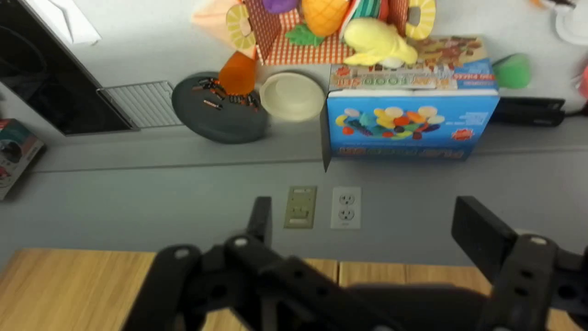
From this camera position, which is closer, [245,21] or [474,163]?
[245,21]

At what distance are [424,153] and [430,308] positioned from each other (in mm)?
658

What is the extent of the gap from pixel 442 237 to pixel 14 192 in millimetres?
1295

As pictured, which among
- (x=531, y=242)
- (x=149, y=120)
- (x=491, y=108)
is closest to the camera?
(x=531, y=242)

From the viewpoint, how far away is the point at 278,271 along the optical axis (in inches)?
3.63

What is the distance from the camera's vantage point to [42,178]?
1.117m

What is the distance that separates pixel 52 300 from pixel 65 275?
0.030 m

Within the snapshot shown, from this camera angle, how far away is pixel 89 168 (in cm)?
109.3

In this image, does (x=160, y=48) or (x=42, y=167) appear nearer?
(x=160, y=48)

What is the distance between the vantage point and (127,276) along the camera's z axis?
39.0 centimetres

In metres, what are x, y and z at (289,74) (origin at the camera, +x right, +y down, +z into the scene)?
(-0.013, -0.205, 0.754)

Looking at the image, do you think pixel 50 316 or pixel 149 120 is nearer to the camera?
pixel 50 316

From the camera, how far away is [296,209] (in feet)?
2.667

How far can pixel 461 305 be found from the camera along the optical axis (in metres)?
0.088

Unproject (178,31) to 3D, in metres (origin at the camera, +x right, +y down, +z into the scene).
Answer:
(-0.256, -0.294, 0.738)

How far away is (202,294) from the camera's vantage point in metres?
0.111

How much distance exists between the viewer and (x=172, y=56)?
2.619 feet

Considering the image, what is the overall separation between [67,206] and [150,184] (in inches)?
10.66

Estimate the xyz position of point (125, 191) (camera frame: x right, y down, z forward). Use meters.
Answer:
(-0.503, 0.074, 0.999)

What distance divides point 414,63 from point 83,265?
1.969ft

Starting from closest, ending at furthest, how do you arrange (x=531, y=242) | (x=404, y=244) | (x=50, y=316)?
1. (x=531, y=242)
2. (x=50, y=316)
3. (x=404, y=244)

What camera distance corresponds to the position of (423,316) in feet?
0.279

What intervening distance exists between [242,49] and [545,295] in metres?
0.672
